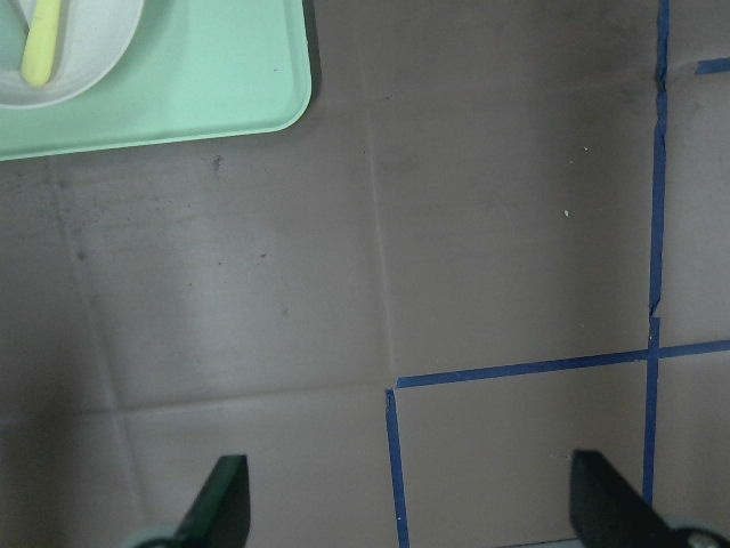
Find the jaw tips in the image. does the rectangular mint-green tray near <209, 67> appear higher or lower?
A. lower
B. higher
B.
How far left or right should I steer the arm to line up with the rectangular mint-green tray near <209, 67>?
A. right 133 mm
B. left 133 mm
B.
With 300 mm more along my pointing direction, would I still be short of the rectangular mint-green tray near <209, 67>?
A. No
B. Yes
A.
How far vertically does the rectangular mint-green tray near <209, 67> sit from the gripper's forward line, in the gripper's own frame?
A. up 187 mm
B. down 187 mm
A.
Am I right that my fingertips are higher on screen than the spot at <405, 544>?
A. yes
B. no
A.
